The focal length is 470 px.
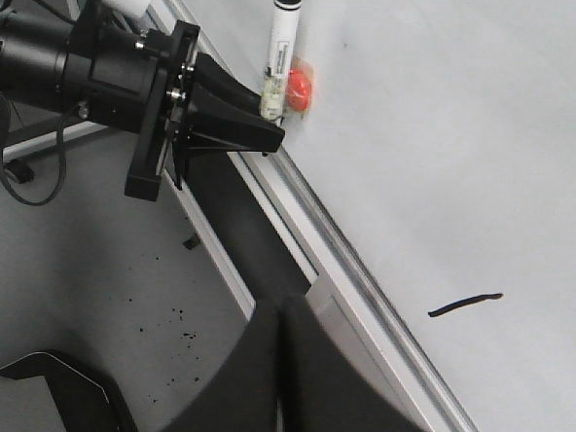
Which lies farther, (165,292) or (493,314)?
(165,292)

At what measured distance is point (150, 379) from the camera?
1096 mm

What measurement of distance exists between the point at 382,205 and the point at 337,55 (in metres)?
0.091

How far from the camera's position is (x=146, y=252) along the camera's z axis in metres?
1.241

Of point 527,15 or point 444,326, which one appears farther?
point 444,326

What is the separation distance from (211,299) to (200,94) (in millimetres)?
976

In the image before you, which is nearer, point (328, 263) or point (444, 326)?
point (444, 326)

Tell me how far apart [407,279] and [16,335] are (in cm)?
107.5

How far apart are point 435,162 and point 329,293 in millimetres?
205

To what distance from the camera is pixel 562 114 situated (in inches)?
6.68

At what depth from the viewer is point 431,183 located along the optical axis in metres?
0.241

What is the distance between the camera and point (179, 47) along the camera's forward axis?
280mm

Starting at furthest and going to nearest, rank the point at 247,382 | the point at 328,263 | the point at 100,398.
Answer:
the point at 100,398
the point at 328,263
the point at 247,382

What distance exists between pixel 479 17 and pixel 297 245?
0.297 m

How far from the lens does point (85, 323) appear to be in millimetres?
1132

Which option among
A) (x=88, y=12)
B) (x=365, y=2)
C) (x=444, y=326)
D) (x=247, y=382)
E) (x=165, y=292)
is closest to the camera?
(x=247, y=382)

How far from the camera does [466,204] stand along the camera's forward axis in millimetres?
227

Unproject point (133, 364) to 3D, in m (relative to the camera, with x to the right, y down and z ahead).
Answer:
(-0.354, 0.340, 1.108)

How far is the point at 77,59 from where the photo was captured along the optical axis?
0.871ft

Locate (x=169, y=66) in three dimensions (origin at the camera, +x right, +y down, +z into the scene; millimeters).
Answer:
(-69, -87, 275)

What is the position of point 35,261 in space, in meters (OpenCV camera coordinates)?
(-0.623, 0.111, 1.183)

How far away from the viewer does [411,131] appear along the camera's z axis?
239 millimetres

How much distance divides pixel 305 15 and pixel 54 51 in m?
0.143
